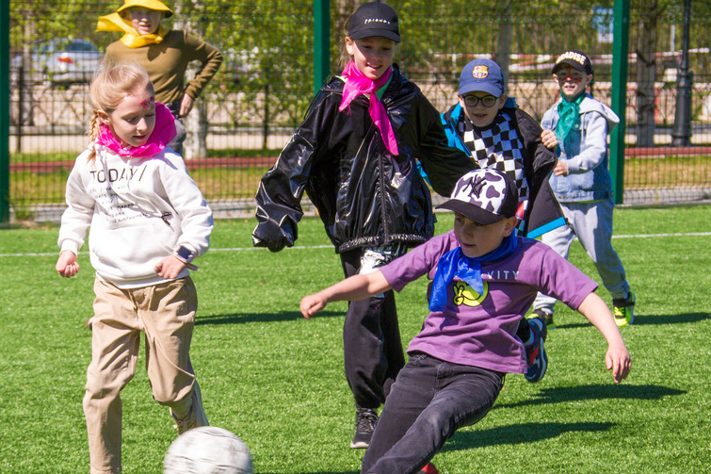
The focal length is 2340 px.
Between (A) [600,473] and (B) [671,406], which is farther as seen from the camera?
(B) [671,406]

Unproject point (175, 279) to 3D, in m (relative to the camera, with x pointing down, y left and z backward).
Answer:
(0.17, 0.72, -9.34)

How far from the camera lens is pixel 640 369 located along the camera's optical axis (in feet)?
46.2

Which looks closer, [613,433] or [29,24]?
[613,433]

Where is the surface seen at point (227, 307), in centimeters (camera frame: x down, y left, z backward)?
(55, 100, -1819)

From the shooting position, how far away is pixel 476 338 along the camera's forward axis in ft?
28.5

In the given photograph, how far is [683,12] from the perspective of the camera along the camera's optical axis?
103 feet

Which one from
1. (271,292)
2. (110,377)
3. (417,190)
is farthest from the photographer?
(271,292)

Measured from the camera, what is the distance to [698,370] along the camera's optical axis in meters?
13.9

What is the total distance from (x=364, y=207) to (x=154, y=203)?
5.78ft

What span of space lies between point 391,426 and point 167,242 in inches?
53.7

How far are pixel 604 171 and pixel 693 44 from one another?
15117 millimetres

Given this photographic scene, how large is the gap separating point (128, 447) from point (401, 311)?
6.60 meters

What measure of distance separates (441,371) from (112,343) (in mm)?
1467

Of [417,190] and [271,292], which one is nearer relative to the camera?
[417,190]

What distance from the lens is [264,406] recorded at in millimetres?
12567

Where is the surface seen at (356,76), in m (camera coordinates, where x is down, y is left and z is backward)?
(-0.74, 0.00, -10.84)

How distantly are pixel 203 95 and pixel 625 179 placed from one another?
616 cm

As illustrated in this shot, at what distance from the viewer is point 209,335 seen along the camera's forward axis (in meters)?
16.2

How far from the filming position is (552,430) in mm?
11634

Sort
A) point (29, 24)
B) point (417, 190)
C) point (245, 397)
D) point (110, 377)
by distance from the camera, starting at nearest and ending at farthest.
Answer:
1. point (110, 377)
2. point (417, 190)
3. point (245, 397)
4. point (29, 24)

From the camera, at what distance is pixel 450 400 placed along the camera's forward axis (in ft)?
27.3

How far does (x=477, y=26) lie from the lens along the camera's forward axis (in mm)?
29835
